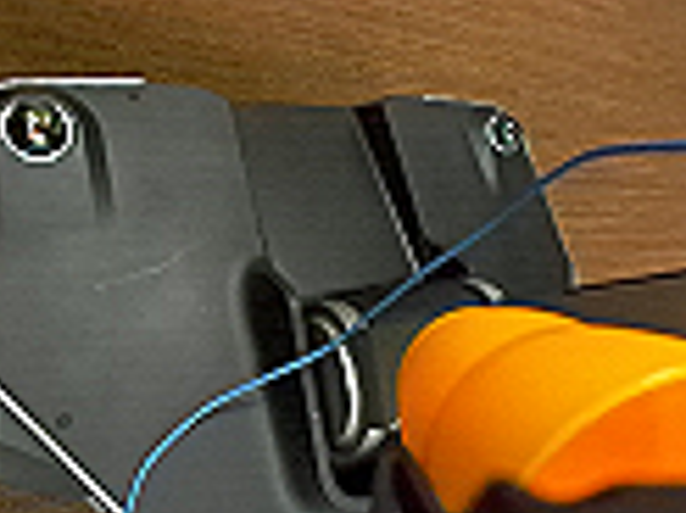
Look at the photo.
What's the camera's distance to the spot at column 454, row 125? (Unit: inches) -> Approx. 25.5 inches
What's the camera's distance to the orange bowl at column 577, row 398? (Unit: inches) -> Approx. 4.7 inches
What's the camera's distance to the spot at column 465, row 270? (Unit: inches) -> Approx. 22.6 inches
